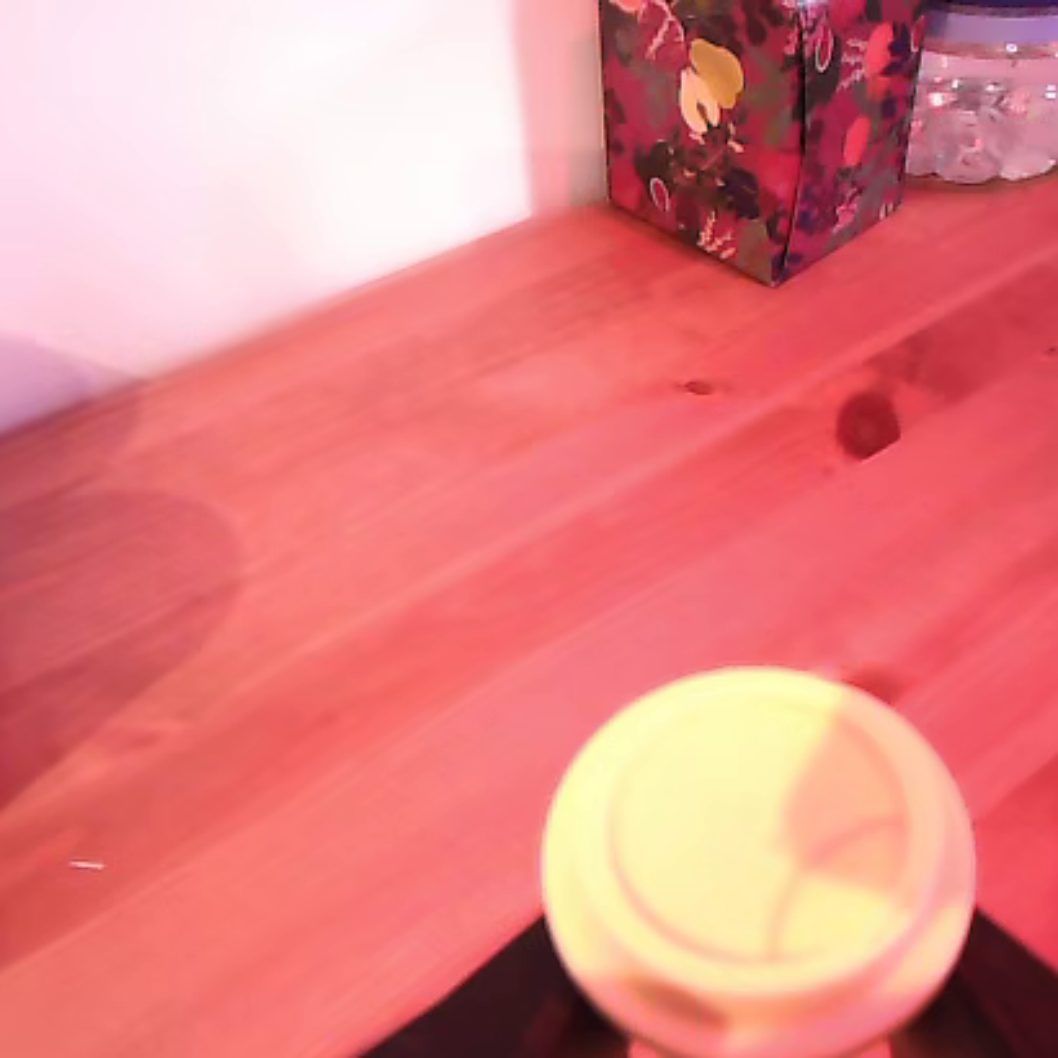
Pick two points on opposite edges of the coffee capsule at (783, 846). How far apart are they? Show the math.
True span ≈ 3.4 cm
Edges: (612, 1018), (907, 723)
Apparent span = √((907 − 612)² + (1018 − 723)²) = 417 px
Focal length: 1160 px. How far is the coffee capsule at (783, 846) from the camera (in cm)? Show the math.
Distance from the camera = focal length × true span / apparent span = 1160 × 3.4 / 417 = 9.5 cm
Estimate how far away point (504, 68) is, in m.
0.56
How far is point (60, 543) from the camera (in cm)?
44.6
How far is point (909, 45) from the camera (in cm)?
53.2
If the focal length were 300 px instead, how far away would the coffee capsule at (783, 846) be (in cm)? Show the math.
Distance from the camera = focal length × true span / apparent span = 300 × 3.4 / 417 = 2.4 cm
